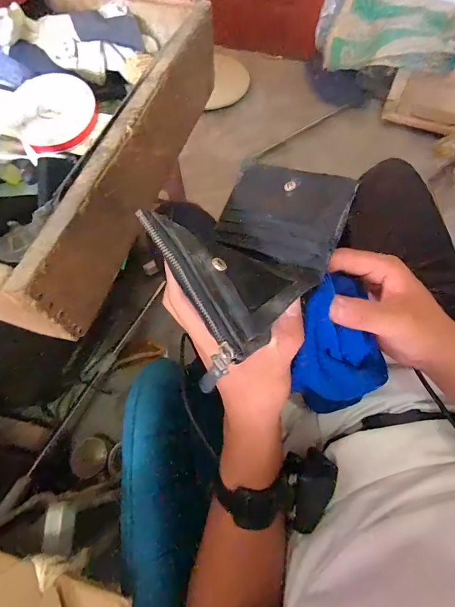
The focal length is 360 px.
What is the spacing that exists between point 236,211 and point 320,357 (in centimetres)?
13.1

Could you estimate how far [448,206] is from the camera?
1178mm

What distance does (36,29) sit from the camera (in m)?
0.384

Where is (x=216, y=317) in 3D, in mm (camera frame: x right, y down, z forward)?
(-6, 7, 211)

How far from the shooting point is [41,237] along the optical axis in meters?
0.271

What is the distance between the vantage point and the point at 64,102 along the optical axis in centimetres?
36.4

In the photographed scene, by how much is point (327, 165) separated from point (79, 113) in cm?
140.3

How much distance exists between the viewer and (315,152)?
60.26 inches

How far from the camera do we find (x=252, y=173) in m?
0.292

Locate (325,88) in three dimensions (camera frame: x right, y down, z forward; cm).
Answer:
(41.5, -91.4, 140.8)

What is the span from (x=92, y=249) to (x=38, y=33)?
282 millimetres

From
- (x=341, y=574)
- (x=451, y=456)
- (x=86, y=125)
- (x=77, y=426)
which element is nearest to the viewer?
(x=341, y=574)

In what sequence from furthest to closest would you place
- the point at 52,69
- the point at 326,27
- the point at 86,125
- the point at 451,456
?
the point at 326,27 > the point at 52,69 > the point at 86,125 > the point at 451,456

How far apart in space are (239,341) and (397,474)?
0.706 feet

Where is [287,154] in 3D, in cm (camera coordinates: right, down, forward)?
(27.8, -69.3, 157.1)

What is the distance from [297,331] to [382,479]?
0.573 ft

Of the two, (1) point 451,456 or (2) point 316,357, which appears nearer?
(2) point 316,357

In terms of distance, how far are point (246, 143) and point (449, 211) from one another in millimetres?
894

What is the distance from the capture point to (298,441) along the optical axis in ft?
1.341

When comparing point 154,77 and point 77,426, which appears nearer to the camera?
point 154,77

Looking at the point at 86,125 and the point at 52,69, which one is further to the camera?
the point at 52,69

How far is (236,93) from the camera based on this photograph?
144.1 centimetres

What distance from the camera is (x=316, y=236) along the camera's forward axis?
0.244 metres
